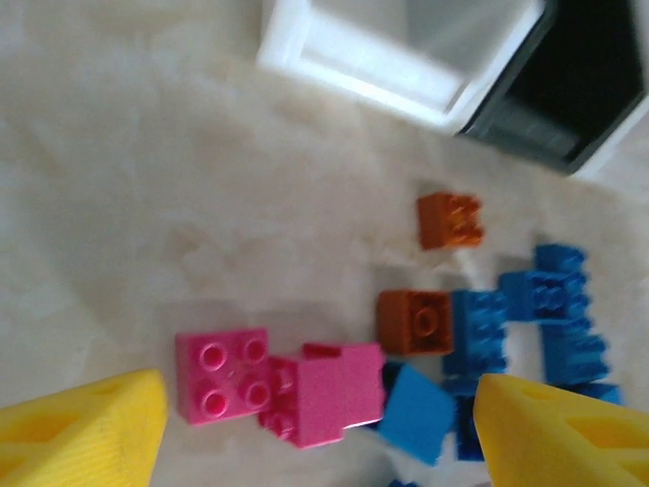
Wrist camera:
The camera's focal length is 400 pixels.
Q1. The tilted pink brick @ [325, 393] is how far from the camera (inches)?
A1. around 6.0 inches

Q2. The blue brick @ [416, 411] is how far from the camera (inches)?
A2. around 6.9 inches

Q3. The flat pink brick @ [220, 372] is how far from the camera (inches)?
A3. around 5.6 inches

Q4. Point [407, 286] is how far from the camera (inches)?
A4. around 8.8 inches

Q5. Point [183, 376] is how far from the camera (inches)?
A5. around 5.8 inches

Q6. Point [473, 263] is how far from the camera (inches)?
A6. around 10.1 inches

